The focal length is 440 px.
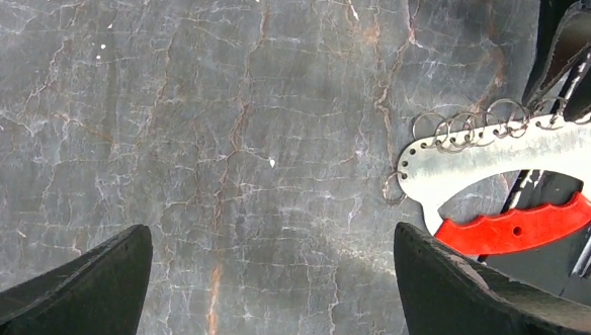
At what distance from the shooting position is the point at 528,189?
0.309m

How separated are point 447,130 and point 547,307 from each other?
0.232m

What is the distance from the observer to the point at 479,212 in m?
0.308

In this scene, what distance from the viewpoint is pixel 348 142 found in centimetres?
29.6

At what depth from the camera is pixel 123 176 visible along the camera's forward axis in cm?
28.5

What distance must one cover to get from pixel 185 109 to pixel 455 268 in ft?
0.724

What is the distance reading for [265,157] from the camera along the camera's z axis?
29.2 cm

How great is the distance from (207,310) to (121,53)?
181mm

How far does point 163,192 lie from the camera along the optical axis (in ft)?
0.945

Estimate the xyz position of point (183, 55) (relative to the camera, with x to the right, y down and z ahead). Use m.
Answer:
(-0.073, -0.073, 0.281)

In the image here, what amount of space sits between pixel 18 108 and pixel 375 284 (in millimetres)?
266

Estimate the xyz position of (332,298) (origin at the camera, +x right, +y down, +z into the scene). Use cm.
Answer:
(2.5, 9.1, 30.5)

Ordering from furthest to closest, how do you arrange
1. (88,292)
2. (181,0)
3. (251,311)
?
(251,311) → (181,0) → (88,292)

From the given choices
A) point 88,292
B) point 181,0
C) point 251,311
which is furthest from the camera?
point 251,311

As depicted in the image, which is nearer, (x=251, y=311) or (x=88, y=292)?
(x=88, y=292)

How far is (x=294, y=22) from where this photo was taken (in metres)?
0.285

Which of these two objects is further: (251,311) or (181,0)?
(251,311)

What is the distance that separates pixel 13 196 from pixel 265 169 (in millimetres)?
168

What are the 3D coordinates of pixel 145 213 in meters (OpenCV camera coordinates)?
(-0.101, 0.031, 0.288)

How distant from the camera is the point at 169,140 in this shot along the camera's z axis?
0.936 feet

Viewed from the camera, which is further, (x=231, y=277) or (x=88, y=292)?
(x=231, y=277)

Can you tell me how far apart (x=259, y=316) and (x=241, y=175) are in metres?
0.099

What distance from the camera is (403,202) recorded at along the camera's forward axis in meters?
0.303
